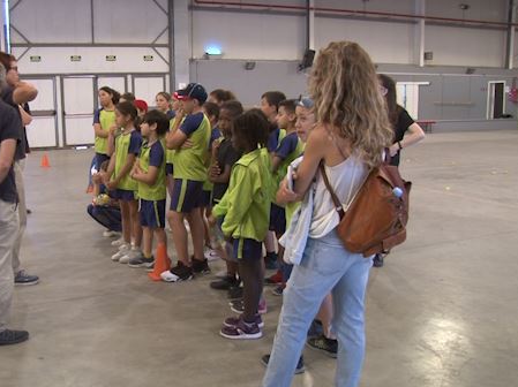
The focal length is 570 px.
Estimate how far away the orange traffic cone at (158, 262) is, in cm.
474.2
